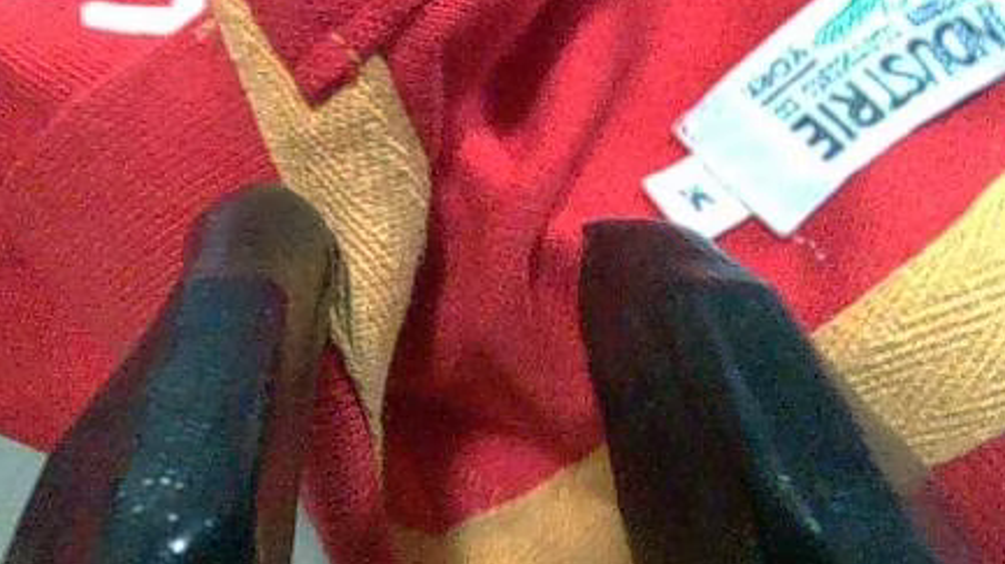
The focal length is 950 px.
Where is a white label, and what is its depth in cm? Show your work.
Position in the image: (857, 75)
Edge pixels: (813, 1), (904, 138)
Apparent size = sqrt((904 - 813)^2 + (138 - 1)^2) = 164 px
Actual size: about 1.9 cm
Distance from the camera = focal length * actual size / apparent size = 950 * 1.9 / 164 = 11.0 cm
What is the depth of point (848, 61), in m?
0.107
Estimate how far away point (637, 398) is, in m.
0.085
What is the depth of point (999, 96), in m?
0.101
